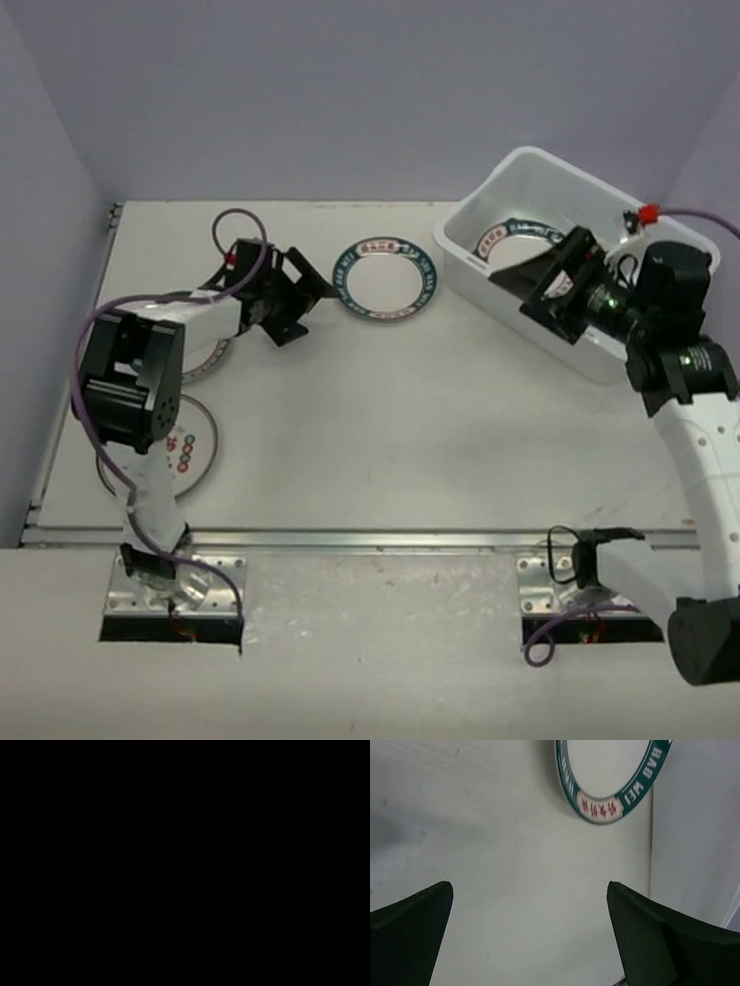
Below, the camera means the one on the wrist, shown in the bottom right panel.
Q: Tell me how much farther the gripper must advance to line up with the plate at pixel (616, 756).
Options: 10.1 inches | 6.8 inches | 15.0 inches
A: 6.8 inches
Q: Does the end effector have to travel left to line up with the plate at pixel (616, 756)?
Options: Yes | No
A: No
